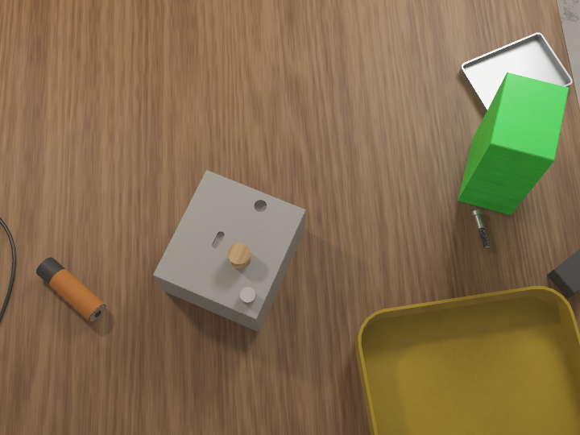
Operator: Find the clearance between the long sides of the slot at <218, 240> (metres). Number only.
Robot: 0.007
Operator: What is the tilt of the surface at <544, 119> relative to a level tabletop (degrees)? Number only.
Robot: 0
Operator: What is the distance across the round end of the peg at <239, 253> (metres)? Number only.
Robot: 0.019
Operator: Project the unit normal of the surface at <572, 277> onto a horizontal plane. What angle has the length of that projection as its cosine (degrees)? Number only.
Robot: 90
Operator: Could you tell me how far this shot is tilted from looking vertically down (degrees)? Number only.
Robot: 20
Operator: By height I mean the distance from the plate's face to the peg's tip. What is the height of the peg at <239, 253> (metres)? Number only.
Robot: 0.015
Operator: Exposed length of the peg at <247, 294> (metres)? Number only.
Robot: 0.009
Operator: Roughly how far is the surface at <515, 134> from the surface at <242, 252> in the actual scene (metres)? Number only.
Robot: 0.245
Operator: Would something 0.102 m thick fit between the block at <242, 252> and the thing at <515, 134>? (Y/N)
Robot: Y.
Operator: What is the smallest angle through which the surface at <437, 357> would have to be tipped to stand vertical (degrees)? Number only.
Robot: 90
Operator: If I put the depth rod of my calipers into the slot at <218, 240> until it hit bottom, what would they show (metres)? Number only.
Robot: 0.004
